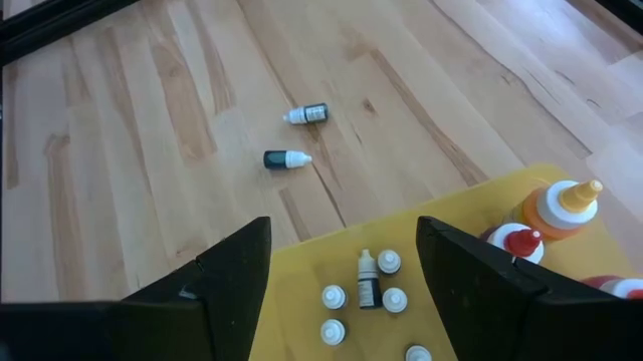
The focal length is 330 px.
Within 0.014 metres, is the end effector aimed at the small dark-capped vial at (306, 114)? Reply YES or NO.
NO

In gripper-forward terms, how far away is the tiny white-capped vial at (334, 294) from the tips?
4.2 inches or so.

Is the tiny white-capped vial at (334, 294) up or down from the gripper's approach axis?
Move down.

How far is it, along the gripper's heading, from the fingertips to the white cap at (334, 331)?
Looks like 3.4 inches.

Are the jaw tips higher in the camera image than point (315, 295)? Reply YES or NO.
YES.

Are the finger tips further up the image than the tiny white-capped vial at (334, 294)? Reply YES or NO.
YES.

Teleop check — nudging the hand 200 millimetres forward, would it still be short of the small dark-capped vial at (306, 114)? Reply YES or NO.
YES

